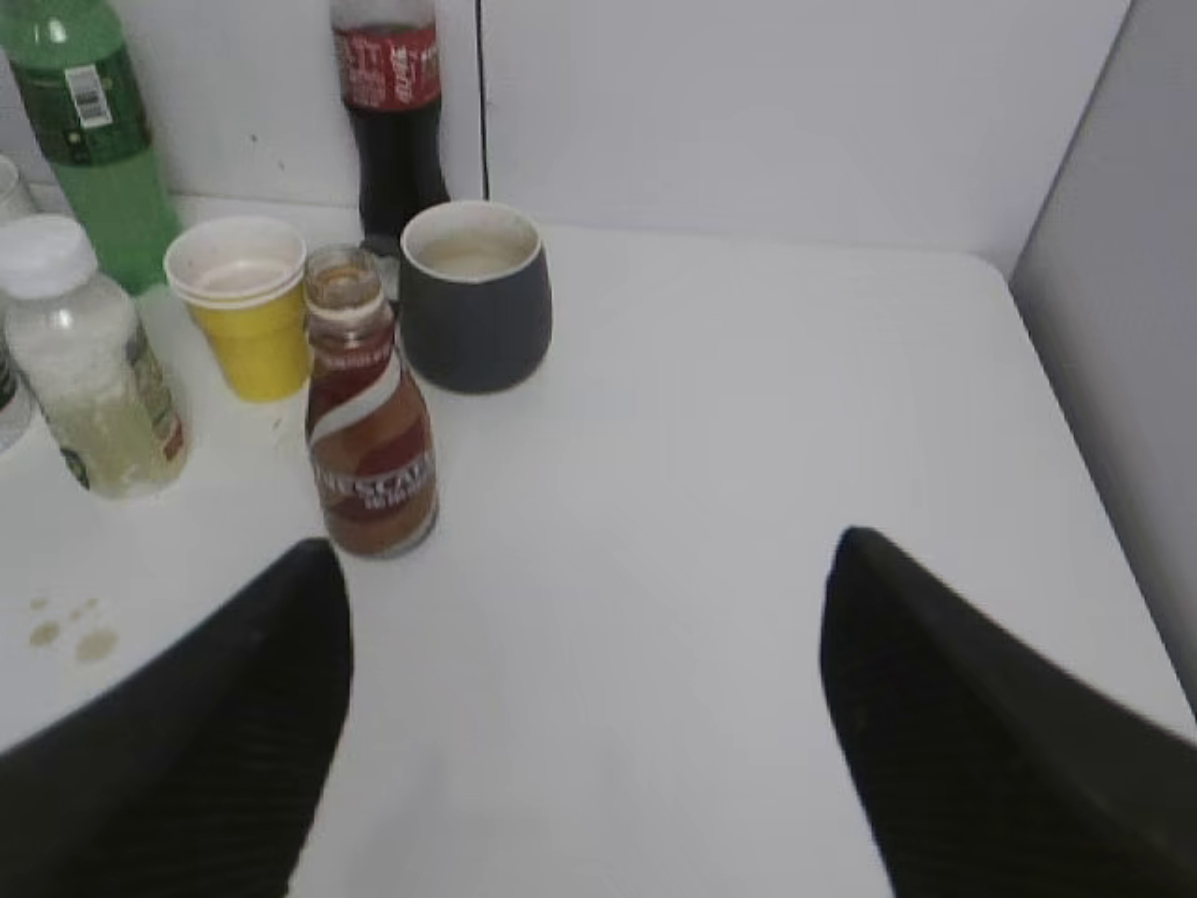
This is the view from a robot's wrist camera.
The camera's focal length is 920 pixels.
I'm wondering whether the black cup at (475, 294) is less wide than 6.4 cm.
Nope.
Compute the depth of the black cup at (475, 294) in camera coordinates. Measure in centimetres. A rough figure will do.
Roughly 48 cm.
